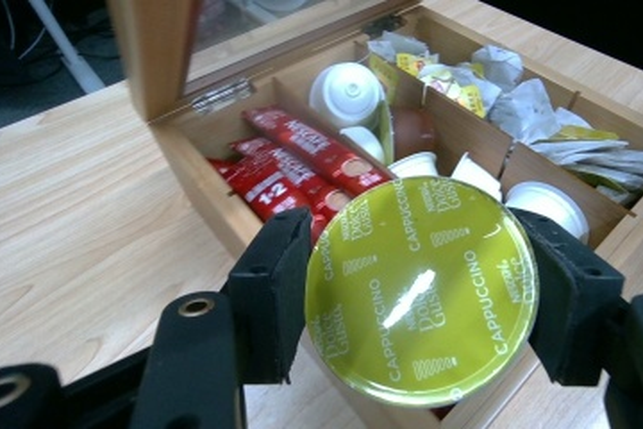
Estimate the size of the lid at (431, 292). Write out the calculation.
True span ≈ 4.4 cm
Opposite edges: (306, 292), (536, 292)
Apparent span = 536 − 306 = 230 px
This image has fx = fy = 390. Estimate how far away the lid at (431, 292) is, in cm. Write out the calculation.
Depth = focal length × true span / apparent span = 390 × 4.4 / 230 = 7.5 cm
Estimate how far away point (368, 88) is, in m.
0.246
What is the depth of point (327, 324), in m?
0.075
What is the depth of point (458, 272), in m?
0.073
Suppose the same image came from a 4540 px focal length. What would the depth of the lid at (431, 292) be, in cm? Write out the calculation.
Depth = focal length × true span / apparent span = 4540 × 4.4 / 230 = 86.9 cm
